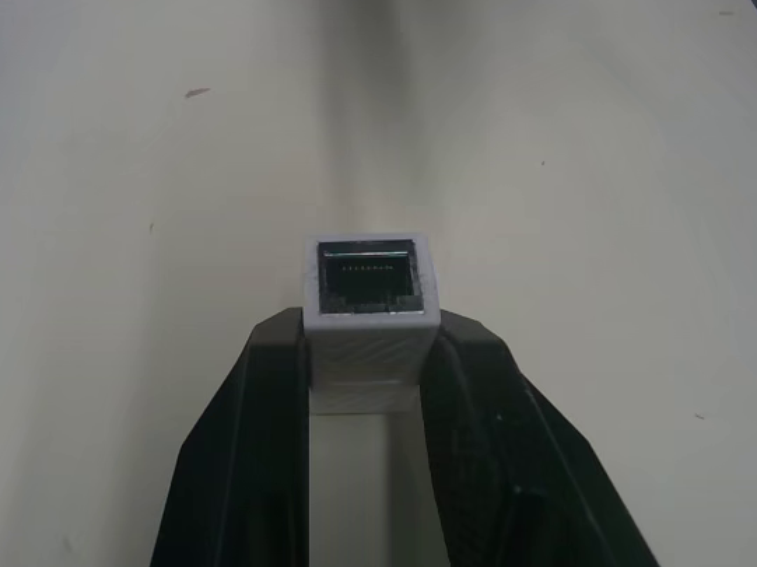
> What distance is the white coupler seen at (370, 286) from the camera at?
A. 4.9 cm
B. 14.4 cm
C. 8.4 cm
C
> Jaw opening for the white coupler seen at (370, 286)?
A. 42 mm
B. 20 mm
B
